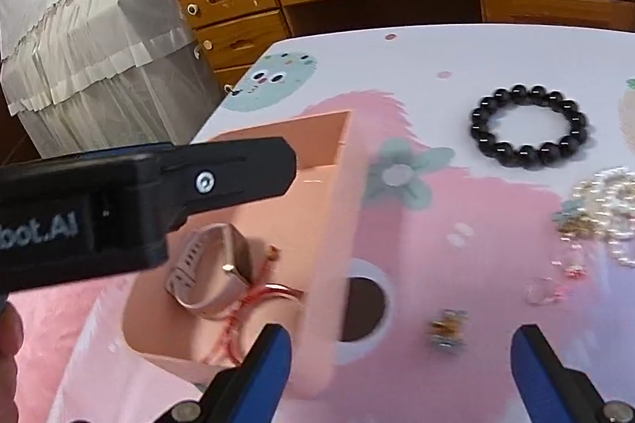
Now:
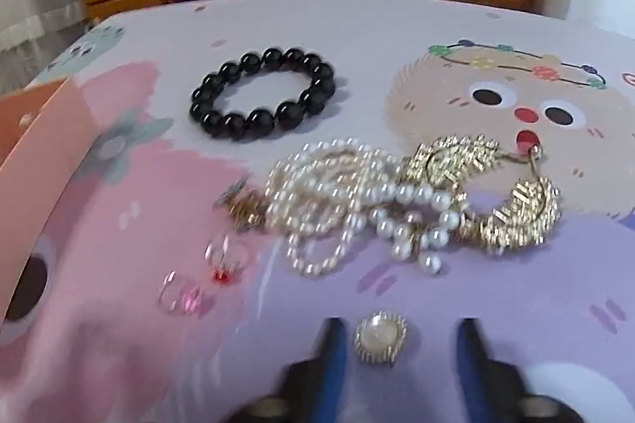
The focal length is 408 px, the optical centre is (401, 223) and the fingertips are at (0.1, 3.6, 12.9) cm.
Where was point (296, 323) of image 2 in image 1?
[634, 298]
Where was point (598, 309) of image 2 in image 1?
out of view
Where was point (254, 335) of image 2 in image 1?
[611, 311]
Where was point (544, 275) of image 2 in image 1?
out of view
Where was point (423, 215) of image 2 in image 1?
out of view
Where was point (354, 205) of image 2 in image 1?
out of view
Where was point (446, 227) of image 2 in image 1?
out of view
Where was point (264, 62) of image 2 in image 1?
[510, 97]
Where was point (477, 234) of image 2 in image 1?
out of view
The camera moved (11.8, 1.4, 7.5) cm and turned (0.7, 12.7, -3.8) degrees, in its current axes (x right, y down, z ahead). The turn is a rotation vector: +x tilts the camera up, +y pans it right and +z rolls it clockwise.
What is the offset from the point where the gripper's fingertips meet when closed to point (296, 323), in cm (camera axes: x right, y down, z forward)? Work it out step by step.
Match in image 1: (634, 298)
Lens distortion: too large to triangulate
Estimated depth ≈ 14.4 cm
Right of the camera ≈ -3.9 cm
Down from the camera ≈ 3.7 cm
Offset = (right, down, depth) − fingertips = (-3.9, 3.7, 14.4) − (0.1, 3.6, 12.9) = (-4.0, 0.1, 1.5) cm
Would the fingertips close on that exact spot? maybe
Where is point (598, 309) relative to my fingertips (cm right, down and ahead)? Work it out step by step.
Match in image 1: out of view, so can't triangulate
Estimated depth ≈ 14.9 cm
Right of the camera ≈ 8.0 cm
Down from the camera ≈ 3.5 cm
Offset = (right, down, depth) − fingertips = (8.0, 3.5, 14.9) − (0.1, 3.6, 12.9) = (7.9, -0.1, 2.0) cm
Would the fingertips close on that exact spot? no
